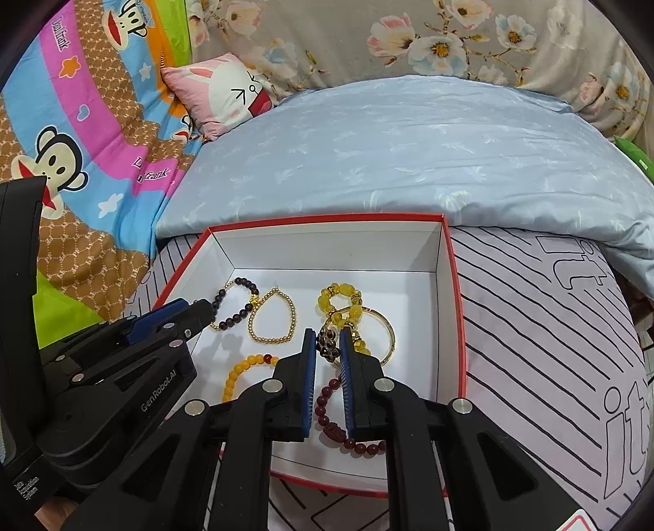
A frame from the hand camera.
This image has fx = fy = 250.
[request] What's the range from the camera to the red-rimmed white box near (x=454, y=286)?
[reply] 5.4 inches.
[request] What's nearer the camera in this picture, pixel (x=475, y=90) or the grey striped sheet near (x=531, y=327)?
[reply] The grey striped sheet near (x=531, y=327).
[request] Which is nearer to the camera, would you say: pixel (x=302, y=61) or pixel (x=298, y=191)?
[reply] Pixel (x=298, y=191).
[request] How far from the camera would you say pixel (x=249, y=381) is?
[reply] 7.4 inches.
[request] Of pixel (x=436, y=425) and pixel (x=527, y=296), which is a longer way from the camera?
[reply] Pixel (x=527, y=296).
